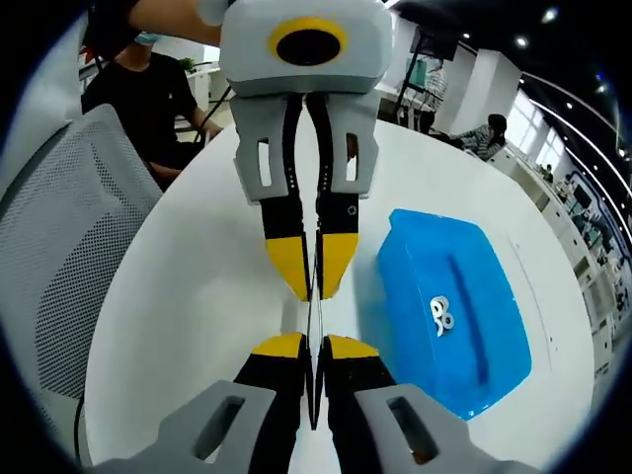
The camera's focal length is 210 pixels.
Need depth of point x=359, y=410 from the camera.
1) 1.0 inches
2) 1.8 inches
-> 2
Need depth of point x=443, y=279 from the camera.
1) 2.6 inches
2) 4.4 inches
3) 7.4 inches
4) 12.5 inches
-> 3
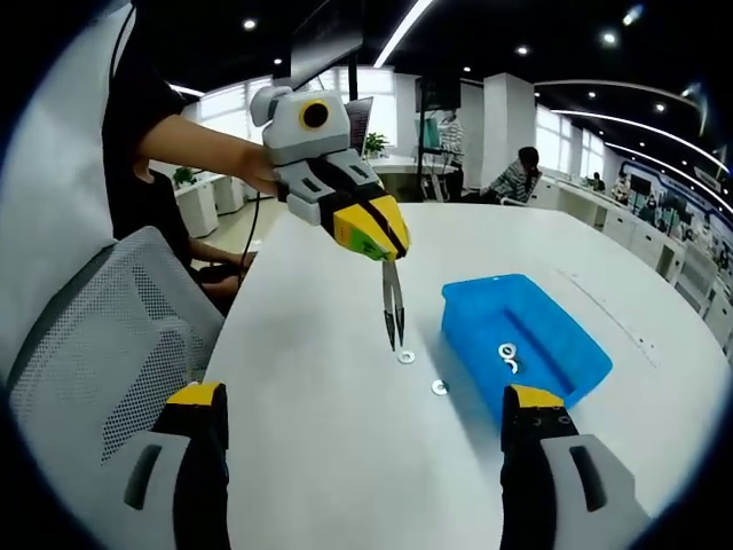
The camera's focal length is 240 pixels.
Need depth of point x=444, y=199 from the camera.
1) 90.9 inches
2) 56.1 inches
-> 1
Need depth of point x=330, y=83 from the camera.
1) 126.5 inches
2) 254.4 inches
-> 1
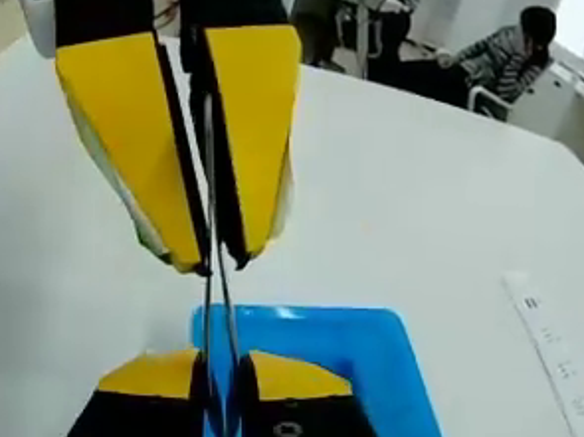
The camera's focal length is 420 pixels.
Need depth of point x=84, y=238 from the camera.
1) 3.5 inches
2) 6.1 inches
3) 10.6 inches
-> 3
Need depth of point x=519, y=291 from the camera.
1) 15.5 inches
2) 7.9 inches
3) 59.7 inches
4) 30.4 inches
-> 1
